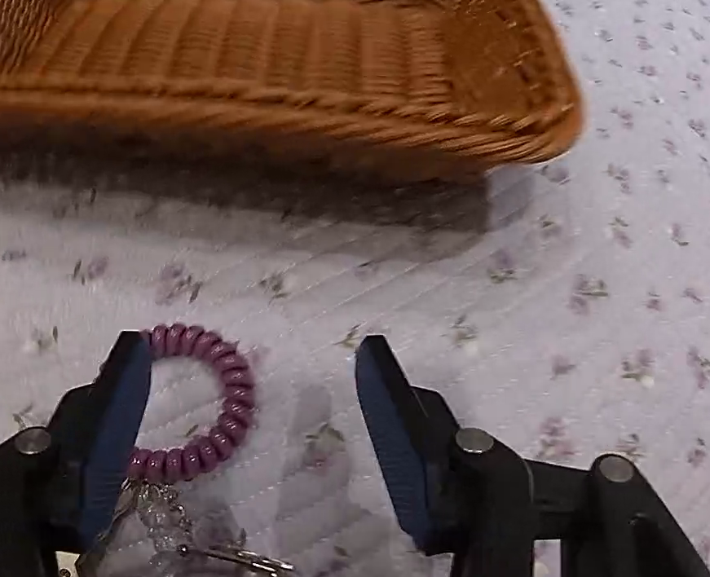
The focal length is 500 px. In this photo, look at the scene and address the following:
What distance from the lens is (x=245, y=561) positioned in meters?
0.128

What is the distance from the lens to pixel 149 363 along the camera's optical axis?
11.0 centimetres

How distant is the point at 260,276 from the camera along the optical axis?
165mm

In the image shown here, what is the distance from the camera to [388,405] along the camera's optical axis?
10.3 cm

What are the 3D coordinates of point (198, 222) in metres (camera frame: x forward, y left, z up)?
(0.166, 0.054, 0.023)

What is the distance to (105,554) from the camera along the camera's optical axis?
0.117m

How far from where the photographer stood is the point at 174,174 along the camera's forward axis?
0.170 m

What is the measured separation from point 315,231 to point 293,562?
0.111 m

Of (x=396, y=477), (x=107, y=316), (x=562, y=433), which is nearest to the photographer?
(x=396, y=477)

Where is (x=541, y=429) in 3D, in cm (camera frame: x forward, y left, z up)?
(16.7, -6.8, -5.1)

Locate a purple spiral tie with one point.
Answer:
[235,390]

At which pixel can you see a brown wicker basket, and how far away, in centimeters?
(224,105), 13.1 centimeters

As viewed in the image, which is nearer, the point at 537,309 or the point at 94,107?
the point at 94,107

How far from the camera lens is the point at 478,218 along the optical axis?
196 mm

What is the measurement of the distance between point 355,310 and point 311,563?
0.272 feet

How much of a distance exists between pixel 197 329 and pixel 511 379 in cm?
10.9

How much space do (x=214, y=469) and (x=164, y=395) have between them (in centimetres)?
2.7

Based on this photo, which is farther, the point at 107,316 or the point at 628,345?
the point at 628,345

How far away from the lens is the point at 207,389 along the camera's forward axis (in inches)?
5.75
